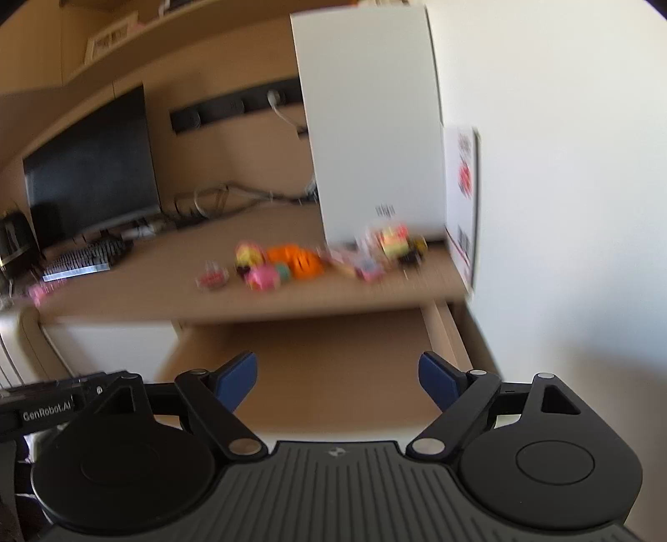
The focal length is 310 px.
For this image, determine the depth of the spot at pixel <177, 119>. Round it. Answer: 78 cm
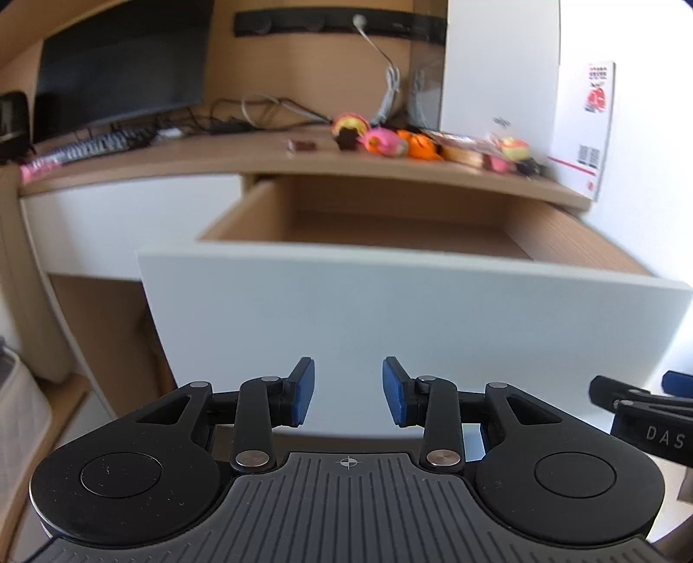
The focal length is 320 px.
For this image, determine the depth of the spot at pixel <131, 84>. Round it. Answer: 57 cm
